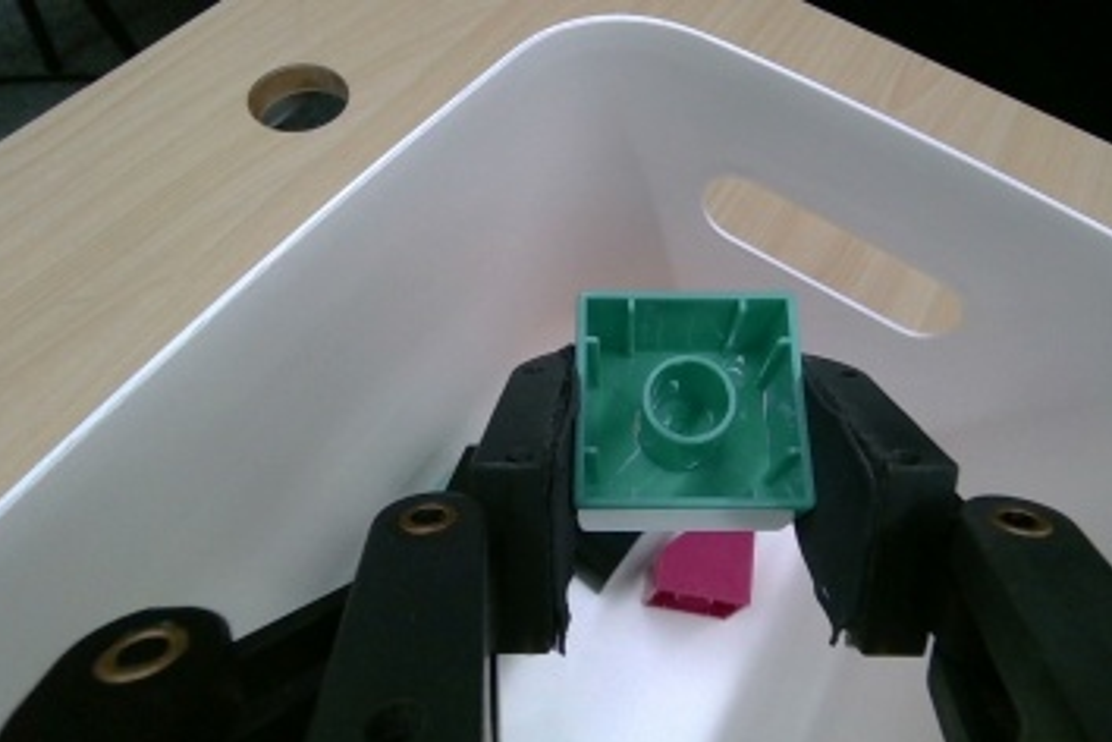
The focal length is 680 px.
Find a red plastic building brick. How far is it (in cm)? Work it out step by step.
Position in the image: (705, 561)
Edge pixels: (651, 575), (752, 575)
Size in pixels = 752 - 651 = 101 px
True size: about 3.3 cm
Distance from the camera = focal length * true size / size in pixels = 680 * 3.3 / 101 = 22.2 cm
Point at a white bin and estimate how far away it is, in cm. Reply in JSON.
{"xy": [306, 410], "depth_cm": 16.3}
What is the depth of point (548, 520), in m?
0.08
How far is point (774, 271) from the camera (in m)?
0.22
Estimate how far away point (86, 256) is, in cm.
29.5
